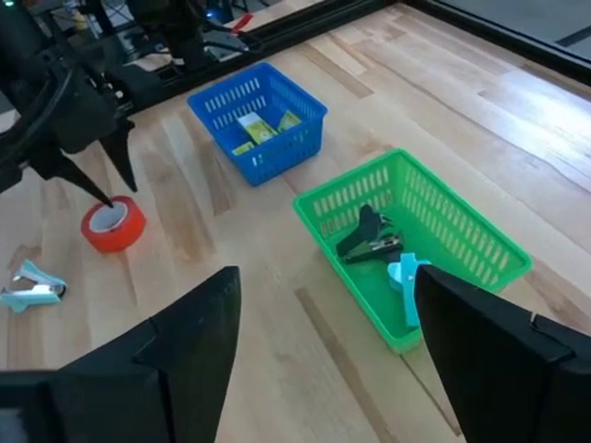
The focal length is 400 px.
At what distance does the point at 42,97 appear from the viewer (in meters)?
0.30

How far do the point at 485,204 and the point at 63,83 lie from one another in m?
0.37

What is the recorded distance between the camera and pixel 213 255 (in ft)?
1.29

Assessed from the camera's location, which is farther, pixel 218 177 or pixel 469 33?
pixel 469 33

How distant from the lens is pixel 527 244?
0.33 metres

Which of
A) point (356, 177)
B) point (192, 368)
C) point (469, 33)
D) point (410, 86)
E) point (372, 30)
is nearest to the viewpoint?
point (192, 368)

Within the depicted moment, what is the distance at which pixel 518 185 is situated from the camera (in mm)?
377

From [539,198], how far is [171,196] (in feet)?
1.24

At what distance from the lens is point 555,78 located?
0.47 m

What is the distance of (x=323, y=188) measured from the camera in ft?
1.12

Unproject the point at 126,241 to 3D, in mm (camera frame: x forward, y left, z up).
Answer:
(422, 177, -21)

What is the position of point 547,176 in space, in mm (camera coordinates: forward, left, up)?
(377, -240, 43)

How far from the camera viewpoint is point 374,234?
31.8 centimetres

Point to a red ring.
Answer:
(112, 223)

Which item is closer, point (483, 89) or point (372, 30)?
point (483, 89)

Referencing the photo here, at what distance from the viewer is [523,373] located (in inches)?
2.51

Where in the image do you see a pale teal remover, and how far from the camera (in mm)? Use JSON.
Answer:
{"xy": [33, 293], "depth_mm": 386}

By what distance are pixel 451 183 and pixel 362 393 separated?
0.22m

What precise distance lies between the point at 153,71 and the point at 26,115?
374 mm
